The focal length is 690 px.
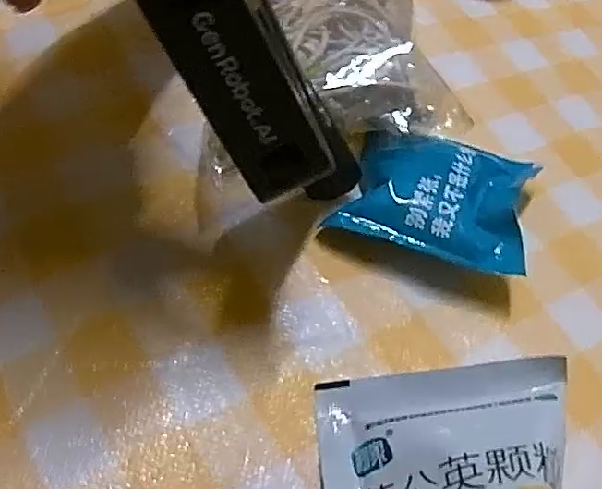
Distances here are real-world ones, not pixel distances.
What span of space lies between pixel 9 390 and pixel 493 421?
12.9cm

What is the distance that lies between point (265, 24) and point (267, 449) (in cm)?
10.4

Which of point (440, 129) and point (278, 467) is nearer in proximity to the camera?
point (278, 467)

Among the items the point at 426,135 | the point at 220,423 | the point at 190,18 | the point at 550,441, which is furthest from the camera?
the point at 426,135

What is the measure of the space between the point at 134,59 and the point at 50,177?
0.062 meters

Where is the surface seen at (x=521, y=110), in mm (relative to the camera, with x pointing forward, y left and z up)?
(278, -90, 59)

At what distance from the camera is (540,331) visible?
209 millimetres

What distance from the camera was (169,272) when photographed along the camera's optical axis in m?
0.203

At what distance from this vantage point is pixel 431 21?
0.304m

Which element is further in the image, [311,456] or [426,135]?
[426,135]

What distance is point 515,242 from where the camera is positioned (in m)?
0.211

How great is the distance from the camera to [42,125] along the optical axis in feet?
0.754

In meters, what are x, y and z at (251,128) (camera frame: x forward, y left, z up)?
(0.155, 0.012, 0.026)

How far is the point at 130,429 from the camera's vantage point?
17.2 cm

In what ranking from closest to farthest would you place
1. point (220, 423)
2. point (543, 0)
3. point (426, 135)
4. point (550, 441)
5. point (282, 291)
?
point (550, 441), point (220, 423), point (282, 291), point (426, 135), point (543, 0)

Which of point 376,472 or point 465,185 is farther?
point 465,185

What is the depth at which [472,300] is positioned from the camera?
0.213 meters

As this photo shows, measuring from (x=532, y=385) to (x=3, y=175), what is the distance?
0.178 metres

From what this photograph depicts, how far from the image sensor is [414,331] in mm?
203

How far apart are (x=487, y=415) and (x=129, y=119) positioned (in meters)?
0.156

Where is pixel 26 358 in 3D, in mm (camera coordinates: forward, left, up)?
(180, 78, -28)

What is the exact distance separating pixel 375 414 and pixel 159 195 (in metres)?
0.098

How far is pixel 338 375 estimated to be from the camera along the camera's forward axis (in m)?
0.190
